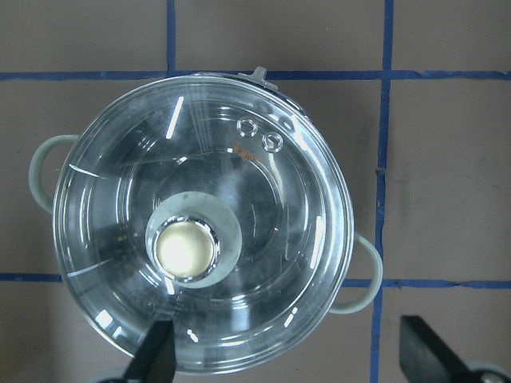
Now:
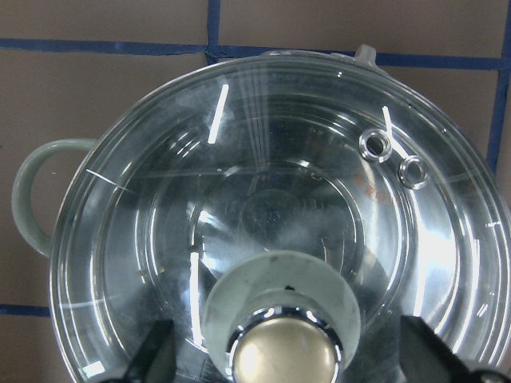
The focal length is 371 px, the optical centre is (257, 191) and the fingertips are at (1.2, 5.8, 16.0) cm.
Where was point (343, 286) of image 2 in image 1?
[229, 212]
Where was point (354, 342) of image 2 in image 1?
[239, 248]
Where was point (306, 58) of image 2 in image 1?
[209, 79]
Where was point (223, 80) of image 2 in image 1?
[159, 94]
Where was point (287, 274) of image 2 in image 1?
[193, 204]
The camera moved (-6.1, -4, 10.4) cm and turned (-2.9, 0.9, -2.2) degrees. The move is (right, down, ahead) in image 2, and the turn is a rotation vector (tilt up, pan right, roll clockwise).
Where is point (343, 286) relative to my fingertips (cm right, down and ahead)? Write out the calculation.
Same point in image 1: (229, 212)
Lens distortion: small
Corrected for the turn = (229, 212) rotated by (2.9, -0.9, 2.2) degrees = (223, 192)
Shift in x = 223 - 343 = -120 px
Pixels from centre = 223 - 257 = -34 px
Depth = (focal length · move right - pixels from centre · move ahead) / shift = (371 · (-6.1) - (-34) · 10.4) / (-120) = (-2263.1 - (-353.6)) / (-120) = -1909.5 / (-120) = 15.9 cm
Right of the camera = (x - centre x) · depth / focal length = (343 - 257) · 15.9 / 371 = 3.7 cm
Down from the camera = (y - centre y) · depth / focal length = (286 - 191) · 15.9 / 371 = 4.1 cm
Offset = (right, down, depth) - fingertips = (3.7, 4.1, 15.9) - (1.2, 5.8, 16.0) = (2.5, -1.7, -0.1) cm
If I closed now, would that point be between the fingertips? maybe
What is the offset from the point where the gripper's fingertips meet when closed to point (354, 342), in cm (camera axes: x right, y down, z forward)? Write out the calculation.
Same point in image 1: (239, 248)
Lens distortion: small
Corrected for the turn = (239, 248) rotated by (2.9, -0.9, 2.2) degrees = (231, 228)
Shift in x = 231 - 354 = -123 px
Pixels from centre = 231 - 257 = -26 px
Depth = (focal length · move right - pixels from centre · move ahead) / shift = (371 · (-6.1) - (-26) · 10.4) / (-123) = (-2263.1 - (-270.4)) / (-123) = -1992.7 / (-123) = 16.2 cm
Right of the camera = (x - centre x) · depth / focal length = (354 - 257) · 16.2 / 371 = 4.2 cm
Down from the camera = (y - centre y) · depth / focal length = (342 - 191) · 16.2 / 371 = 6.6 cm
Offset = (right, down, depth) - fingertips = (4.2, 6.6, 16.2) - (1.2, 5.8, 16.0) = (3.0, 0.8, 0.2) cm
If I closed now, would that point be between the fingertips? maybe
